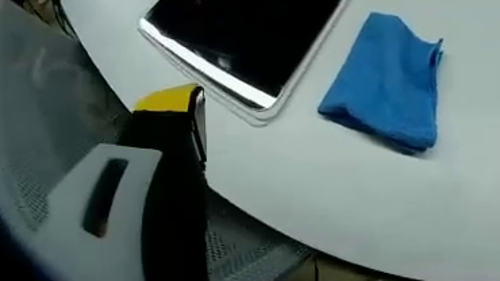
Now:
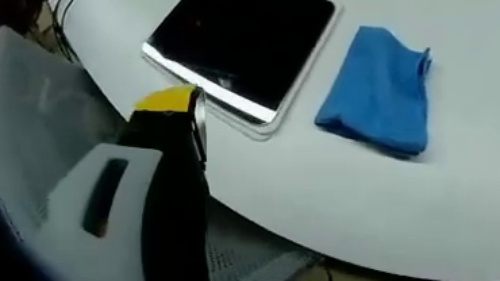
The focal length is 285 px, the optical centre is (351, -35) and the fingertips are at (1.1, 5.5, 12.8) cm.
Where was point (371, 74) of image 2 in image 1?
[381, 63]
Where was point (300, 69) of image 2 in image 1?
[305, 54]
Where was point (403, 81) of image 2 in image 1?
[414, 72]
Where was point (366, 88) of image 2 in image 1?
[375, 77]
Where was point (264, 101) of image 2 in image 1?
[264, 86]
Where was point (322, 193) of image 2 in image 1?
[321, 186]
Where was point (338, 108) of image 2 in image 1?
[344, 97]
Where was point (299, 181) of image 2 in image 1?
[298, 172]
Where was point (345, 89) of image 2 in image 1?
[352, 77]
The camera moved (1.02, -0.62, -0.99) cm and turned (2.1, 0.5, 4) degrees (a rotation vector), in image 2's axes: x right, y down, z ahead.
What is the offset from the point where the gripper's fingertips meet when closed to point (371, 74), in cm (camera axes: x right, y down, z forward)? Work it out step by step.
In image 1: (381, 63)
Lens distortion: small
Corrected for the turn = (381, 63) rotated by (-2.1, -0.5, -4) degrees = (386, 72)
Disparity in x = 386 - 371 = 15 px
Pixels from centre = 386 - 351 = 35 px
Depth = (focal length · move right - pixels from centre · move ahead) / disparity = (285 · 1.02 - 35 · (-0.99)) / 15 = (290.7 - (-34.65)) / 15 = 325.35 / 15 = 21.7 cm
Right of the camera ≈ 1.6 cm
Down from the camera ≈ 8.8 cm
From the fingertips = (right, down, depth) - fingertips = (1.6, 8.8, 21.7) - (1.1, 5.5, 12.8) = (0.5, 3.3, 8.9) cm
If I closed now, would that point be between the fingertips? no
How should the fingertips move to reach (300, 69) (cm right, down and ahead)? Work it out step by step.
In image 1: (305, 54)
Lens distortion: small
Corrected for the turn = (305, 54) rotated by (-2.1, -0.5, -4) degrees = (309, 69)
Disparity in x = 309 - 300 = 9 px, too small to triangulate
Estimated depth ≈ 24.6 cm
Right of the camera ≈ -4.7 cm
Down from the camera ≈ 9.6 cm
From the fingertips = (right, down, depth) - fingertips = (-4.7, 9.6, 24.6) - (1.1, 5.5, 12.8) = (-5.8, 4.1, 11.8) cm
If I closed now, would that point be between the fingertips? no
